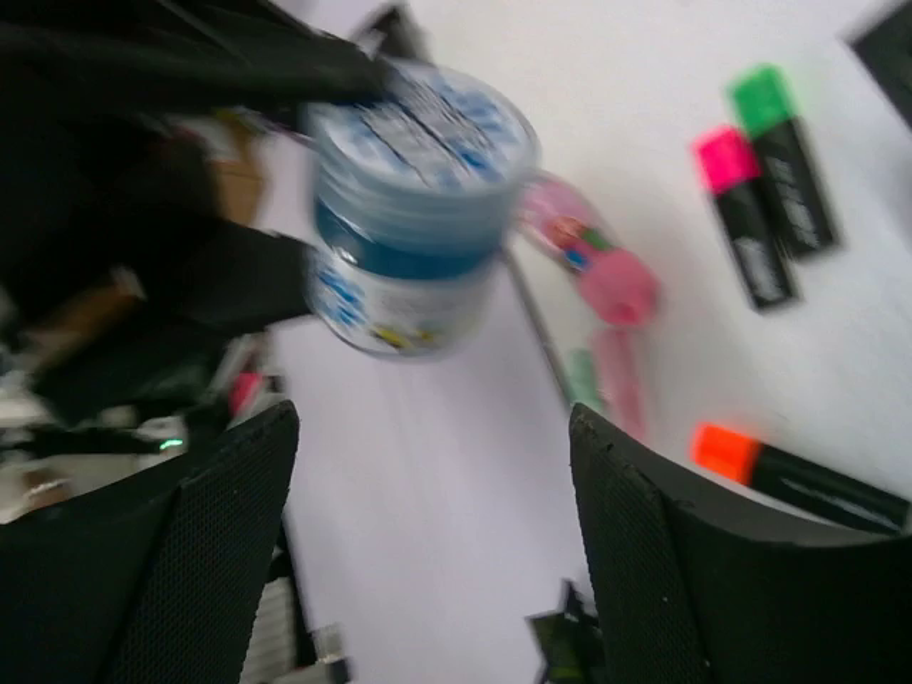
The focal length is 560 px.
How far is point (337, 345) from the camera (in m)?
0.733
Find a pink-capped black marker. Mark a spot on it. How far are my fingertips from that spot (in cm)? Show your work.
Where the fingertips would meet: pixel (432, 412), depth ~ 14.9 cm
Pink-capped black marker: pixel (730, 167), depth ~ 30.7 cm
Forward = object depth - fingertip depth = 30.7 - 14.9 = 15.8 cm
Right of the fingertips ~ 15.8 cm
Down from the fingertips ~ -11.8 cm
Distance = sqrt(forward**2 + right**2 + down**2) = sqrt(15.8**2 + 15.8**2 + (-11.8)**2) = 25.3 cm
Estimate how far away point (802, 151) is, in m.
0.281
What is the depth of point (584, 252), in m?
0.360
